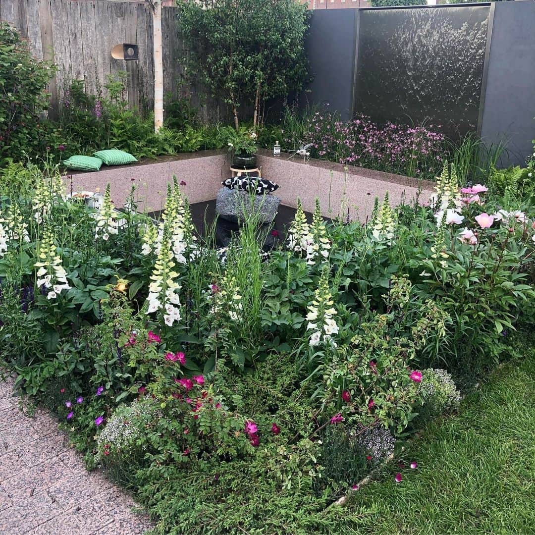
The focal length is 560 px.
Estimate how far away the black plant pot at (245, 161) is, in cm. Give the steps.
Edge pixels: (232, 162), (256, 162)
Real size ≈ 30.0 cm
Size in pixels = 256 − 232 = 24 px
Distance from the camera = focal length × real size / size in pixels = 560 × 30.0 / 24 = 700.0 cm
